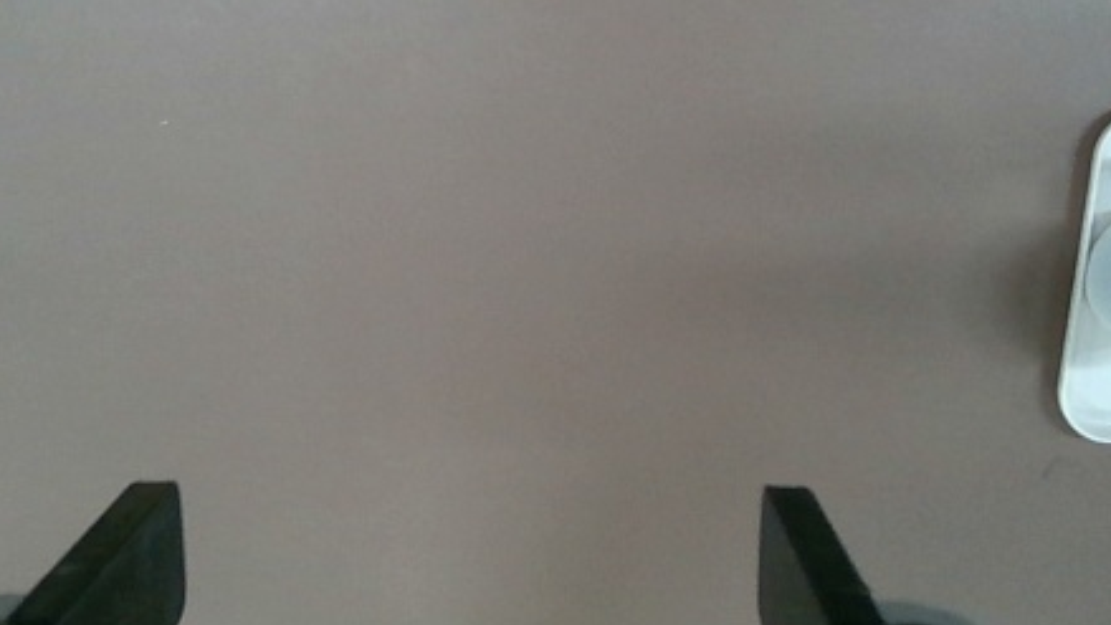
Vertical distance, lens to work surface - 62.6 centimeters
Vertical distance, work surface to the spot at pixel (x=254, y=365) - 0.0 centimeters
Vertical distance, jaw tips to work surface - 47.2 centimeters
